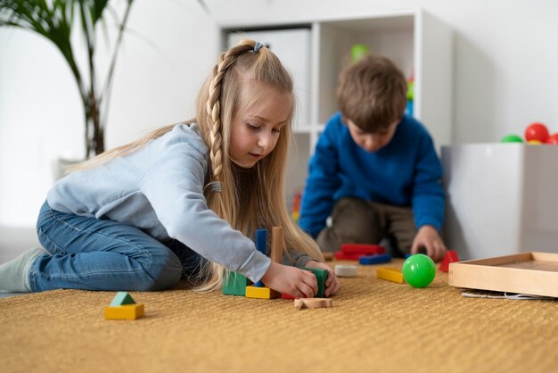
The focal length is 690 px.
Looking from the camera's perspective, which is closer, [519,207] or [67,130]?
[519,207]

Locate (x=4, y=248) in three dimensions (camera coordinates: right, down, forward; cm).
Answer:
(-84, 19, 212)

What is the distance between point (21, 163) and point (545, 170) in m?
2.32

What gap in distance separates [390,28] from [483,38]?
309 millimetres

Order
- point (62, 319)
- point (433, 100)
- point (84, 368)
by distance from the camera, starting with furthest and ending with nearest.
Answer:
1. point (433, 100)
2. point (62, 319)
3. point (84, 368)

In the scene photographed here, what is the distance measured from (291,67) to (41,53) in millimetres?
1352

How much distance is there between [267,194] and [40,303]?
1.50ft

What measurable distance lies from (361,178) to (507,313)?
101 centimetres

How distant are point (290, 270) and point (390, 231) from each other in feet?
3.22

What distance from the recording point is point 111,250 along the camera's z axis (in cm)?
125

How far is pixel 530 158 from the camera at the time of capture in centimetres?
176

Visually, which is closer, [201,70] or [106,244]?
[106,244]

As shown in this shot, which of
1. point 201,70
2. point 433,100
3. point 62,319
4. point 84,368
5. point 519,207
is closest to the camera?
point 84,368

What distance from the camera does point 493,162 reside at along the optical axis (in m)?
1.82

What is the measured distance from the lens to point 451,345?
2.65ft

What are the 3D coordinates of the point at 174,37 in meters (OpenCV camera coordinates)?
(-0.41, -0.58, 2.68)

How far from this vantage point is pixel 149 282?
1.20 meters

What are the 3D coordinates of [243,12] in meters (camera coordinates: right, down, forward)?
(-0.13, -0.64, 2.54)

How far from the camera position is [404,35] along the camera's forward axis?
7.79 ft

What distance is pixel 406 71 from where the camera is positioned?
93.8 inches

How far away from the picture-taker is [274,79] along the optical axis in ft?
3.94

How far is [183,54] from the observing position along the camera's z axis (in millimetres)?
2670

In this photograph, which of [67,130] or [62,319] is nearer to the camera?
[62,319]
